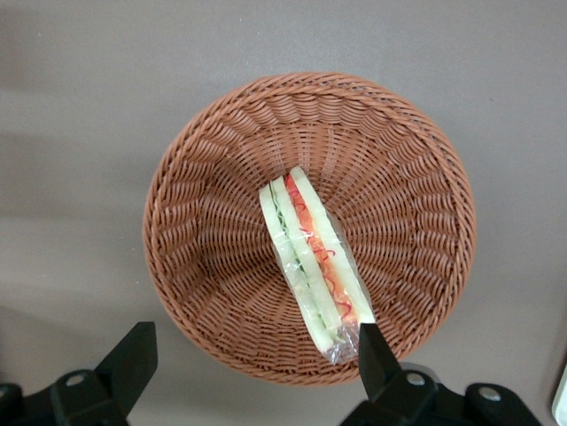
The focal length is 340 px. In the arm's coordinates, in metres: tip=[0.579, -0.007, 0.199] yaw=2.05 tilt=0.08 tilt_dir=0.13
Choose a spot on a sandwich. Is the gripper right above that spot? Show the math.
Sandwich: pixel (314, 259)
Where the gripper would land: (274, 245)
Error right in the picture ≈ 0.032 m
Error up in the picture ≈ -0.006 m
Picture right, in the arm's axes = (cos(yaw), sin(yaw)) = (cos(2.05), sin(2.05)) = (-0.461, 0.887)
Picture up, in the arm's axes = (-sin(yaw), cos(yaw)) = (-0.887, -0.461)
Move = error right · picture right + error up · picture up = 0.032 · (-0.461, 0.887) + (-0.006) · (-0.887, -0.461) = (-0.009, 0.031) m
Goal = tip + move = (0.579, -0.007) + (-0.009, 0.031) = (0.570, 0.024) m
Length of the move = √((-0.009)² + 0.031²) = 0.032 m
Lined up (within 0.02 m)? 0.032 ≥ 0.02, so no
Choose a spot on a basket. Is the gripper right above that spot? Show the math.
Basket: pixel (204, 187)
Where the gripper would land: (274, 245)
Error right in the picture ≈ -0.070 m
Error up in the picture ≈ 0.040 m
Picture right, in the arm's axes = (cos(yaw), sin(yaw)) = (cos(2.05), sin(2.05)) = (-0.461, 0.887)
Picture up, in the arm's axes = (-sin(yaw), cos(yaw)) = (-0.887, -0.461)
Move = error right · picture right + error up · picture up = -0.070 · (-0.461, 0.887) + 0.040 · (-0.887, -0.461) = (-0.003, -0.081) m
Goal = tip + move = (0.579, -0.007) + (-0.003, -0.081) = (0.576, -0.088) m
Length of the move = √((-0.003)² + (-0.081)²) = 0.081 m
Lined up (within 0.02 m)? 0.081 ≥ 0.02, so no
